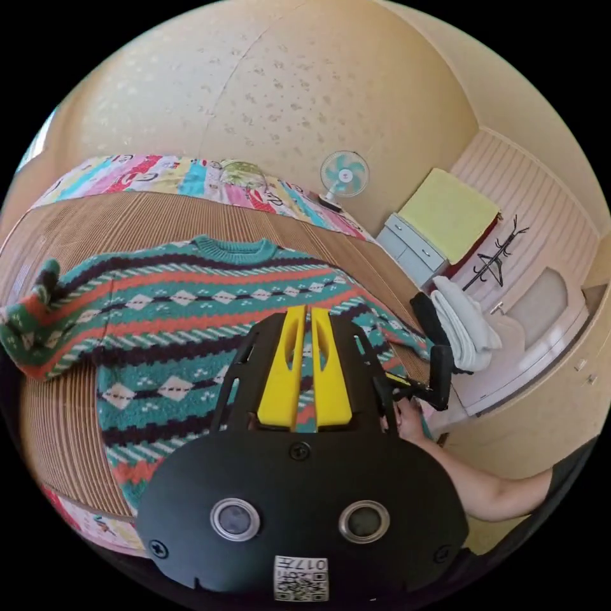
How far away does the spot at column 277, row 167 sit from the point where this was shot, in cm?
Around 133 centimeters.
How much deeper does the spot at column 387, row 167 sit in the image than the spot at column 361, row 392, in cm?
Around 154 centimeters.
Give the depth of the spot at column 459, row 243 relative to the camera. In cm, please.
Around 170 centimeters.
depth from camera for the spot at column 373, row 203
In cm, please.
Around 200 centimeters.
Depth-wise, the spot at column 264, row 195 or the spot at column 346, row 372: which comes first?
The spot at column 346, row 372.
How far apart are the spot at column 387, row 167 and the spot at column 264, row 195 in real space, point to point, in cm?
Around 168 centimeters.
how far is it the spot at column 373, row 203 to the spot at column 361, row 392
In cm, please.
Around 256 centimeters.
How far does the spot at column 277, row 167 sit from the spot at column 346, row 372, in cm?
Around 188 centimeters.
